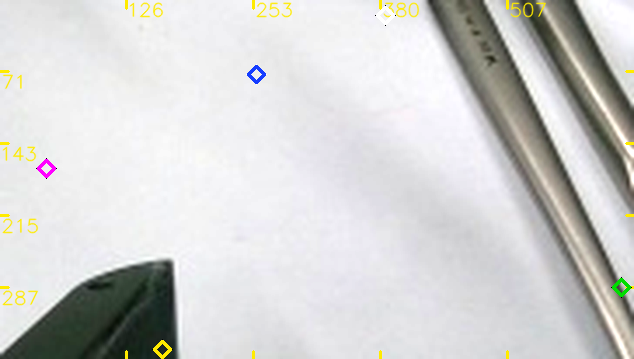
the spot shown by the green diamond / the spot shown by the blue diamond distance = 97 mm
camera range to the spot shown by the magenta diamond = 171 mm
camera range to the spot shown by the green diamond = 133 mm
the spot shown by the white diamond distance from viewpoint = 193 mm
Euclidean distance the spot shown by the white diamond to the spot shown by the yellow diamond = 126 mm
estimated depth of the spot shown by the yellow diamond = 88 mm
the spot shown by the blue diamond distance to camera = 184 mm
